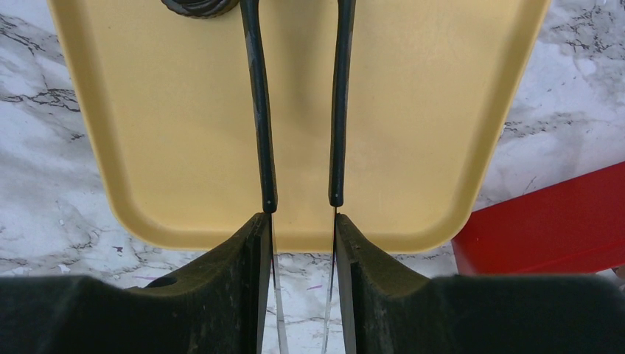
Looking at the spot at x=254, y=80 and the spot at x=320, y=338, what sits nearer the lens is the spot at x=254, y=80.
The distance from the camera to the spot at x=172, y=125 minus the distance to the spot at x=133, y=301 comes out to 135 millimetres.
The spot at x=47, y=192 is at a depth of 196 millimetres.
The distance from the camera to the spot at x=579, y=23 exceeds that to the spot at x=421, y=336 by 126 millimetres.
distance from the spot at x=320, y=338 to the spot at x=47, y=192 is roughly 235 millimetres
